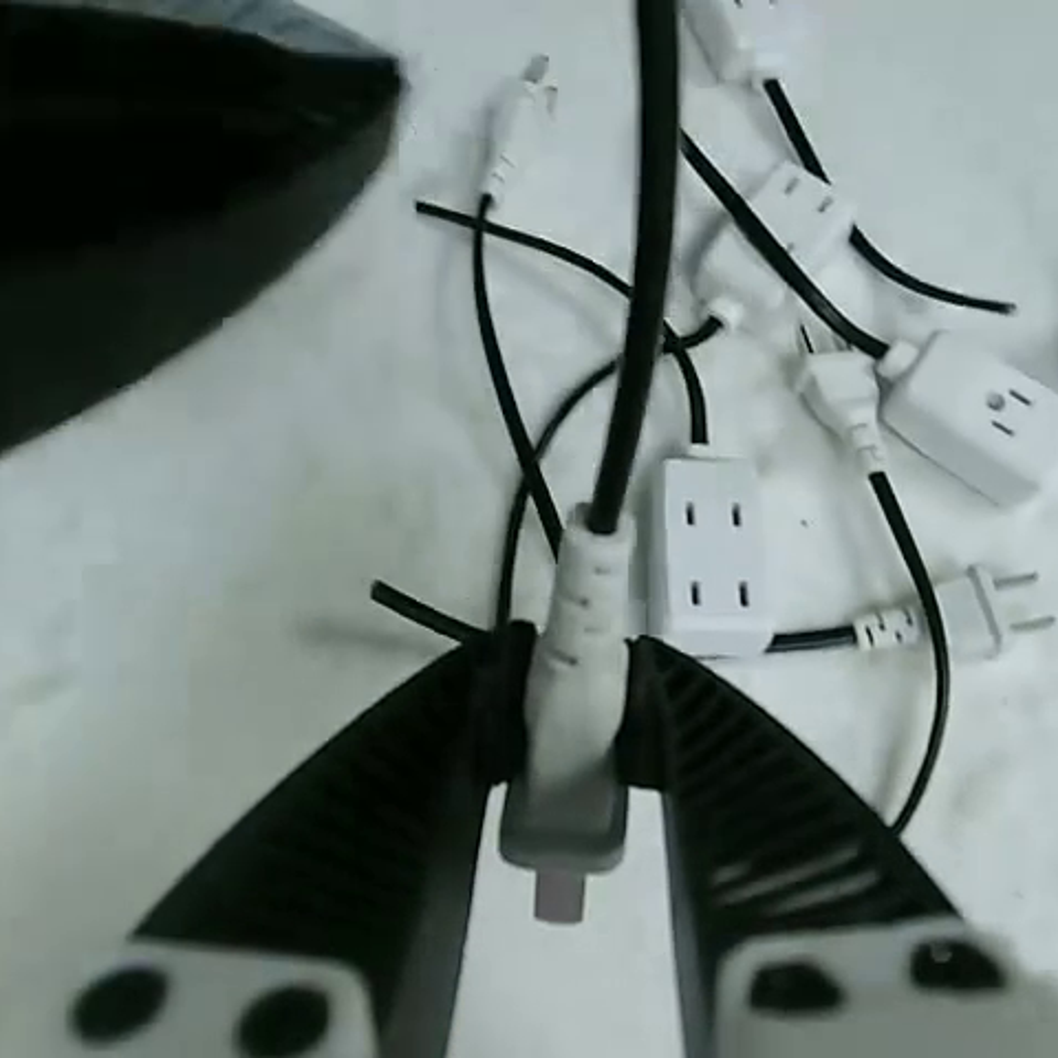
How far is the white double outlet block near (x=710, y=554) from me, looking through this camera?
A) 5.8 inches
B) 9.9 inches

B

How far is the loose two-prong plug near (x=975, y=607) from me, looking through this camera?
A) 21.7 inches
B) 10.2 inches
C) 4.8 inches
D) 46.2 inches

B

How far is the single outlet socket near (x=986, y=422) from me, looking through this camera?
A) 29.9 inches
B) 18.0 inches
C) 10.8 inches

C

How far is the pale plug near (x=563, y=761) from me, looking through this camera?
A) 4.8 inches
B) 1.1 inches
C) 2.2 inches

A

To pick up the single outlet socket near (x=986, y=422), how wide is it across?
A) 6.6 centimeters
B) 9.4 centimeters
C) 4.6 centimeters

C

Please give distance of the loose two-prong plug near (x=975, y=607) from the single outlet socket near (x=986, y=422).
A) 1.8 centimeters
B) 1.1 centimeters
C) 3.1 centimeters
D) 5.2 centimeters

D

